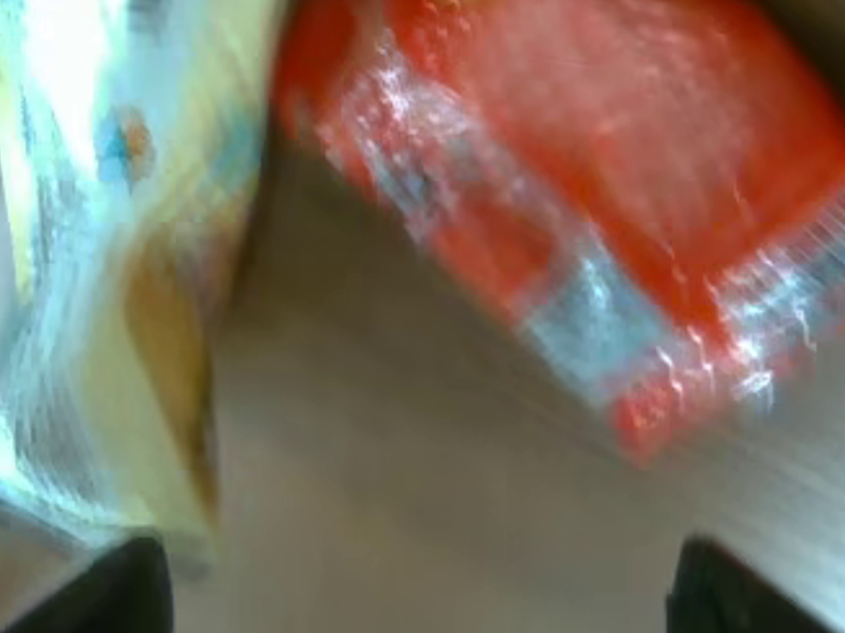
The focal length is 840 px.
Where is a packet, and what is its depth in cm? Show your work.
Pixel: (536, 83)
Edge pixels: (491, 308), (767, 22)
Apparent size = sqrt((767 - 491)**2 + (308 - 22)**2) = 397 px
Actual size ~ 9.1 cm
Distance = focal length * actual size / apparent size = 840 * 9.1 / 397 = 19.3 cm
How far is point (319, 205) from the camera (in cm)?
25.7
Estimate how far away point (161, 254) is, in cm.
24.3
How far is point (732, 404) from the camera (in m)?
0.230
